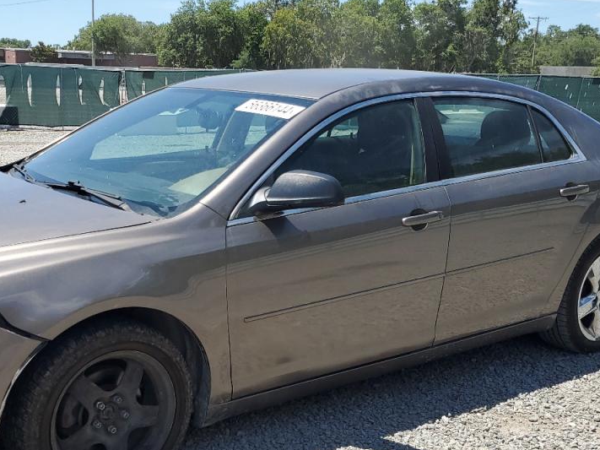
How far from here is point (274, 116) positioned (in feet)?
12.8

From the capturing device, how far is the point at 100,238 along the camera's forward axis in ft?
10.5

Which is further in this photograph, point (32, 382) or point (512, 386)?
point (512, 386)

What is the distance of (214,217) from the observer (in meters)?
3.44

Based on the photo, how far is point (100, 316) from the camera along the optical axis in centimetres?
313

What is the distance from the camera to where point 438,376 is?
4793 mm

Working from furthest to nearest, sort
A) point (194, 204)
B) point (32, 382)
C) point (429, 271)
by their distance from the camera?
1. point (429, 271)
2. point (194, 204)
3. point (32, 382)

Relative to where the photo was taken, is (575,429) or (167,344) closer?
(167,344)

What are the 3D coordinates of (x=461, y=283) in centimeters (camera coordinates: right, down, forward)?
(83, 31, 432)

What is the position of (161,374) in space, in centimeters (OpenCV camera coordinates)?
(-57, 61, 329)

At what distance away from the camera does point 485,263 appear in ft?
14.5

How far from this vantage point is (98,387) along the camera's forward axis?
3.16 m

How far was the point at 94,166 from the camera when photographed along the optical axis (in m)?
4.07

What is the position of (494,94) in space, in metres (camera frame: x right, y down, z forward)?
(1.08, -0.71, 4.75)

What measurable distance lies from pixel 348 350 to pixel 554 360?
183 centimetres

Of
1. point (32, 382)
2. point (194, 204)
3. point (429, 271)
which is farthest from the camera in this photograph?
point (429, 271)

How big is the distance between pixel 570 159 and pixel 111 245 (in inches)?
115

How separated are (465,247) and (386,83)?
929 mm

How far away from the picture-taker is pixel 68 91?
26497mm

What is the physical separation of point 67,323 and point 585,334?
11.3ft

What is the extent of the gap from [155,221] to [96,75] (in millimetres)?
24975

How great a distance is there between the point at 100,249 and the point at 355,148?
1435mm

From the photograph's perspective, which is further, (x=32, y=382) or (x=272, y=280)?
(x=272, y=280)
